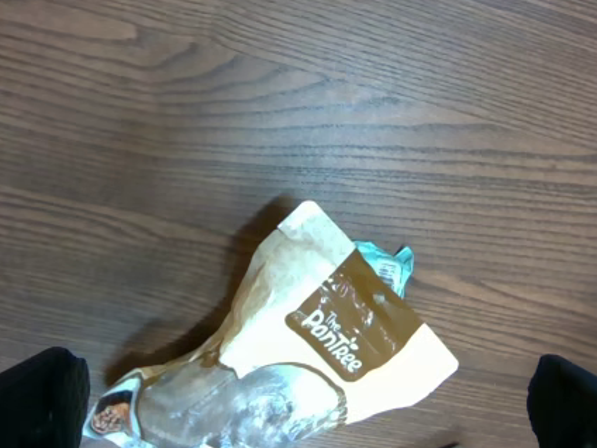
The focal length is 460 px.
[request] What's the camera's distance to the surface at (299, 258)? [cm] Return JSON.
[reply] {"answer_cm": 27.7}
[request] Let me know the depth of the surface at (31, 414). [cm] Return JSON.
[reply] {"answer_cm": 8.2}
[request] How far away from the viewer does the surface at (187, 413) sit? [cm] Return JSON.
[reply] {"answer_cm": 29.9}
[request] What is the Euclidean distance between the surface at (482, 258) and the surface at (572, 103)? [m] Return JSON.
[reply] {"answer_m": 0.139}
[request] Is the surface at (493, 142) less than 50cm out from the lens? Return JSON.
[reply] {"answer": true}
